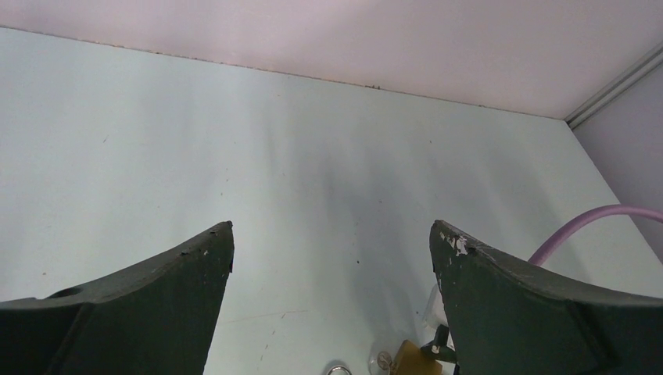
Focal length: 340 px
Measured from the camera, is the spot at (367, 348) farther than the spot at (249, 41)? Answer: no
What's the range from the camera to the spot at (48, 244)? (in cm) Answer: 32.7 centimetres
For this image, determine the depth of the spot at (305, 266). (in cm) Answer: 40.2 centimetres
